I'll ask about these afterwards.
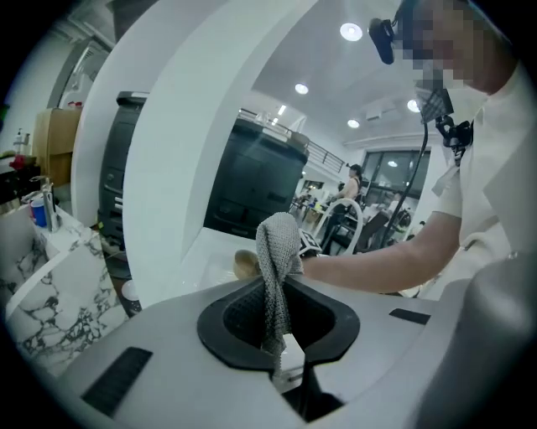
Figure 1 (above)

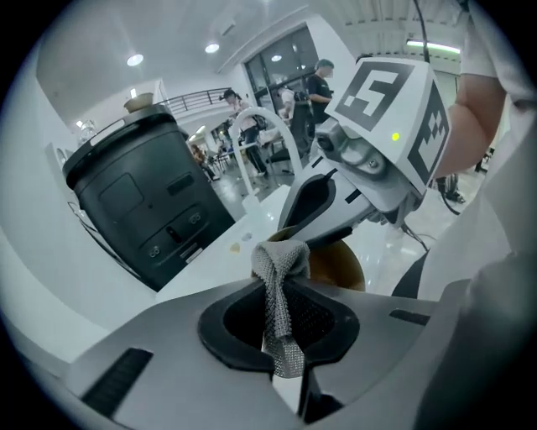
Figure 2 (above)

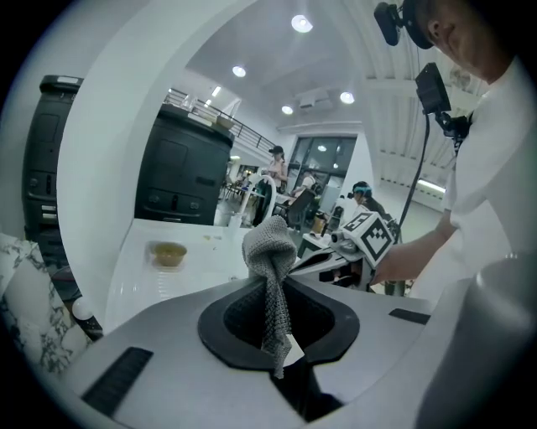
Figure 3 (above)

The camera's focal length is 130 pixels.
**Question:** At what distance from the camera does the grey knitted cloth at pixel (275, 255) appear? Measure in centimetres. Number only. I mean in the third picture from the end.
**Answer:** 9.8

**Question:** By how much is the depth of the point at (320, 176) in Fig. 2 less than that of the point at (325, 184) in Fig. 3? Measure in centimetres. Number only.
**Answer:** 467.3

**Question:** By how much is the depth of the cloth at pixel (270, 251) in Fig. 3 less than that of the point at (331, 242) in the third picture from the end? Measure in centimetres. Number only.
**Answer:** 173.0

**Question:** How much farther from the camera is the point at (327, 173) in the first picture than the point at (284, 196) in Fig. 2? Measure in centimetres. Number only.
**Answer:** 511.9

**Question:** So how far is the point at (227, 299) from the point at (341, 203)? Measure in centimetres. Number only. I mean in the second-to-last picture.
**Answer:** 11.0

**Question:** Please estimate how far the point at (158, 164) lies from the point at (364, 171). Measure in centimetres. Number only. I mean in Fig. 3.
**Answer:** 478.0

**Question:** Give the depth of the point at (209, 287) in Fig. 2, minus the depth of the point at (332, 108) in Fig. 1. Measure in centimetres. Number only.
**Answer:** -335.7

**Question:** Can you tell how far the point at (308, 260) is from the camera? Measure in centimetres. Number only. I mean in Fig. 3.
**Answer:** 22.3

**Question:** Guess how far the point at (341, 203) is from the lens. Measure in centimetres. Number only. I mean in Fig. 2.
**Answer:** 10.0

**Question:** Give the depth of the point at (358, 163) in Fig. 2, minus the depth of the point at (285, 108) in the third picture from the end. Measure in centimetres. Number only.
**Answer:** -418.8

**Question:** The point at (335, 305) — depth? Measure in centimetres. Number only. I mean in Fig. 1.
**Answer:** 5.7

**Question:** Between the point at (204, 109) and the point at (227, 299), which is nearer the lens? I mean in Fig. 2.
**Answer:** point at (227, 299)

